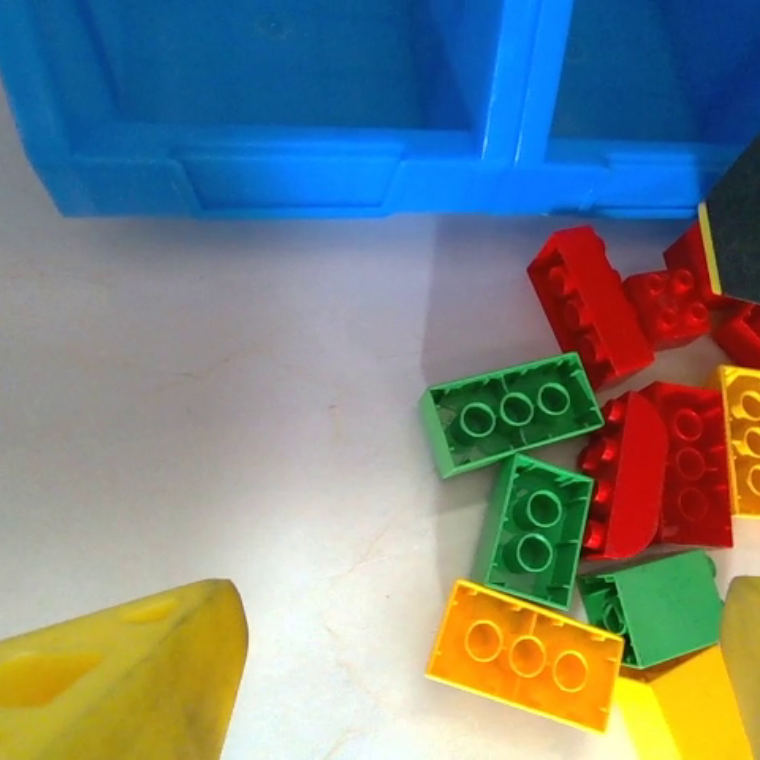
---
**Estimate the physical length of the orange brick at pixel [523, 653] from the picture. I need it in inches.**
2.4in

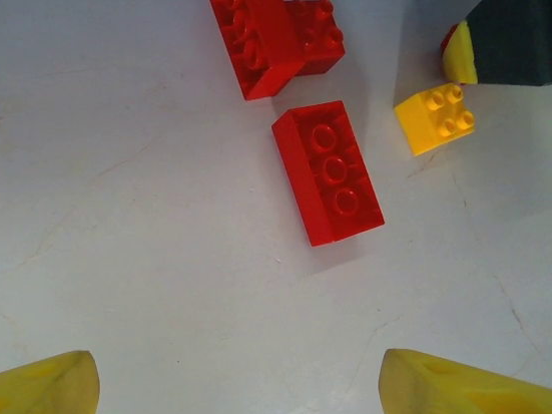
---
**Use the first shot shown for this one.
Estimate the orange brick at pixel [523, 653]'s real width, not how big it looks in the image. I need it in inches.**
1.2in

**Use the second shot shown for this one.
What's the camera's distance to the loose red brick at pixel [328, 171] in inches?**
7.2in

